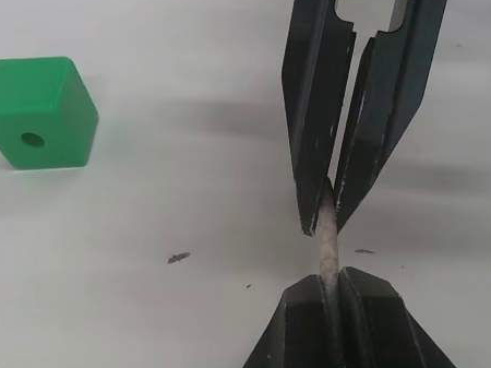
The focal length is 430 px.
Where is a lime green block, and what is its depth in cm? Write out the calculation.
Position in the image: (35, 110)
Edges: (33, 58), (37, 168)
Span in the image = √((37 - 33)² + (168 - 58)²) = 110 px
Actual span ≈ 3.9 cm
Depth = focal length × actual span / span in the image = 430 × 3.9 / 110 = 15.2 cm
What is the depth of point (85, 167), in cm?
16.2
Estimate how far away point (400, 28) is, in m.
0.101
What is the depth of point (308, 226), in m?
0.119
